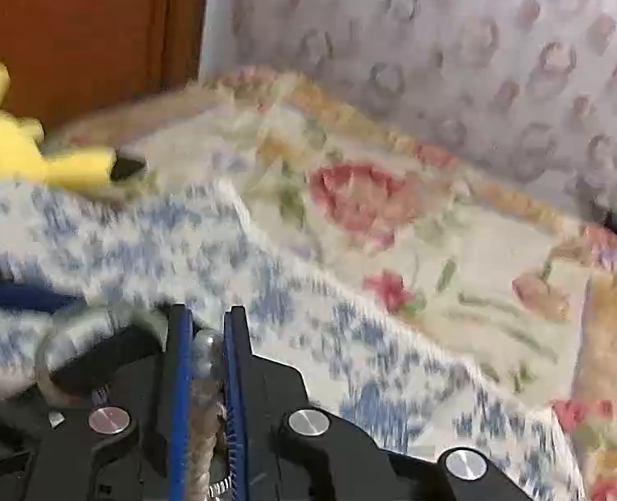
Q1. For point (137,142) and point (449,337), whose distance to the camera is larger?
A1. point (137,142)

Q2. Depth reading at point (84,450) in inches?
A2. around 2.6in

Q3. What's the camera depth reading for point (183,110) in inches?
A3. around 45.5in

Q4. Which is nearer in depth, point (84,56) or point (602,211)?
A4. point (84,56)

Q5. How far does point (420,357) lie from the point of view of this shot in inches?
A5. around 29.3in

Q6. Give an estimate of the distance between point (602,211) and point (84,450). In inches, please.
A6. around 84.3in

